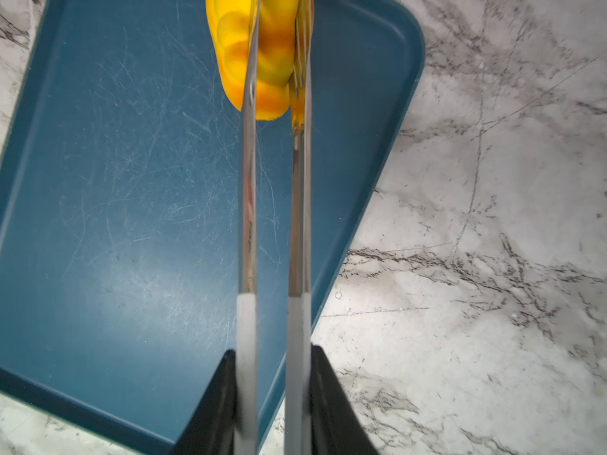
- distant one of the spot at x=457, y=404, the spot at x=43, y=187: the spot at x=457, y=404
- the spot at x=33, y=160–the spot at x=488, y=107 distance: 14 in
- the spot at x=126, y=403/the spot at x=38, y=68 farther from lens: the spot at x=126, y=403
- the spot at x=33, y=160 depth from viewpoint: 7 in
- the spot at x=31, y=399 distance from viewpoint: 7 in
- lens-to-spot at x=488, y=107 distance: 9 in
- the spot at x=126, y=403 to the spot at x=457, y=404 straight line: 11 in
